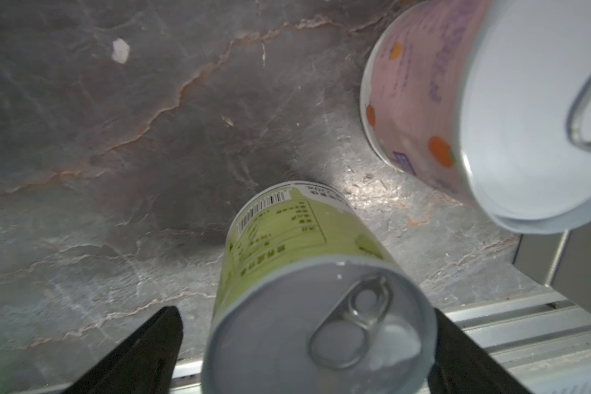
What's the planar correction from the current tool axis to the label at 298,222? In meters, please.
right 0.002 m and up 0.032 m

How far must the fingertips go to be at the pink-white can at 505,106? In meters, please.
0.092 m

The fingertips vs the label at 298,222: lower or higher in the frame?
lower

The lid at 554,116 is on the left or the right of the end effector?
right

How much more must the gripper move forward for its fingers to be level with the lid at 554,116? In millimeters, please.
5 mm

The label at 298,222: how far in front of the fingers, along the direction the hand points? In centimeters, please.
1.7 cm

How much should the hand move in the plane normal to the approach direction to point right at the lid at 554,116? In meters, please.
right 0.071 m and up 0.071 m

